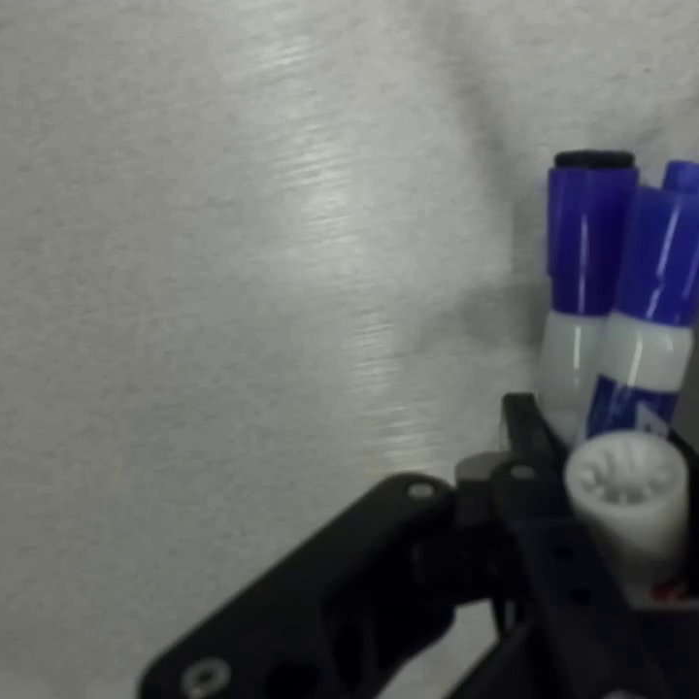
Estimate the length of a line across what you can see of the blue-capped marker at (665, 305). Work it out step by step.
True size ≈ 1.6 cm
Edges: (615, 291), (697, 315)
Size in the image = √((697 − 615)² + (315 − 291)²) = 85 px
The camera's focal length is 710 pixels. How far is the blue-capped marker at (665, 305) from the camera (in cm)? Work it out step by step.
Distance from the camera = focal length × true size / size in the image = 710 × 1.6 / 85 = 13.4 cm
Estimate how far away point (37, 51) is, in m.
0.18
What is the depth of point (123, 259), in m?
0.20
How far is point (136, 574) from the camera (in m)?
0.24
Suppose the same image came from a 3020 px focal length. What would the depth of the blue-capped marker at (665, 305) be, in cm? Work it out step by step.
Distance from the camera = focal length × true size / size in the image = 3020 × 1.6 / 85 = 56.8 cm
